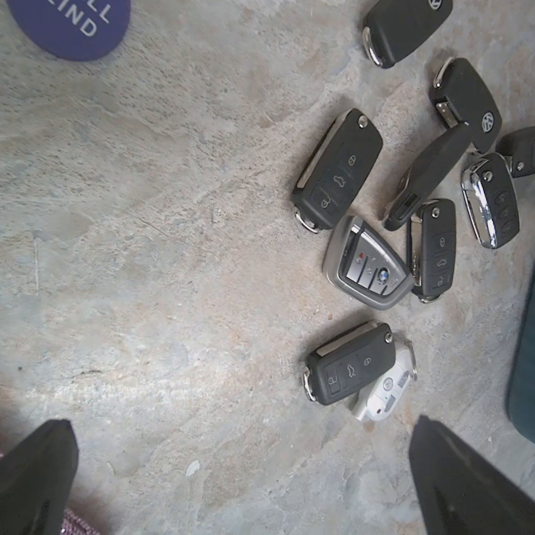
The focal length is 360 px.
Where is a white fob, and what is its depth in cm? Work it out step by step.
Pixel: (379, 397)
Endpoints: (362, 420), (412, 350)
Size in pixels = sqrt((412 - 362)^2 + (420 - 350)^2) = 86 px
Real size ≈ 5.7 cm
Distance = focal length * real size / size in pixels = 360 * 5.7 / 86 = 23.9 cm
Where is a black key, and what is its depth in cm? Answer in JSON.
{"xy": [412, 11], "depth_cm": 20.7}
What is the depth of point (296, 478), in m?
0.24
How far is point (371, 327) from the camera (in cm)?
23.7
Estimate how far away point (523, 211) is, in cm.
31.3
